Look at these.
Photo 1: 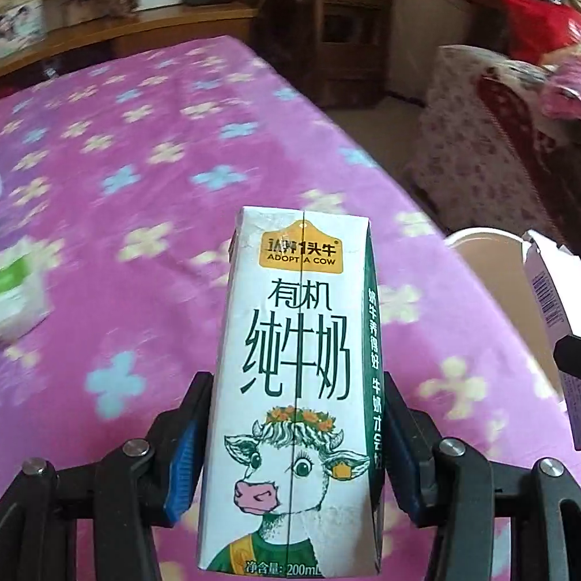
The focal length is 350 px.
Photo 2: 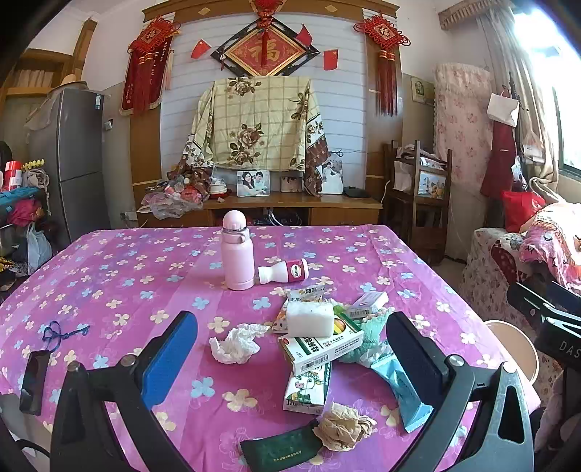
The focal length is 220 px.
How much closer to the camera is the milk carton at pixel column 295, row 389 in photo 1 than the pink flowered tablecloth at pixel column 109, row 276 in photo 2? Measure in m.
0.399 m
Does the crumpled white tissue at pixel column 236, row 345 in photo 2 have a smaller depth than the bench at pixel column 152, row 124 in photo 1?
yes
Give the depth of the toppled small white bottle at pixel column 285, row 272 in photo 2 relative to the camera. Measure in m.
about 0.490 m
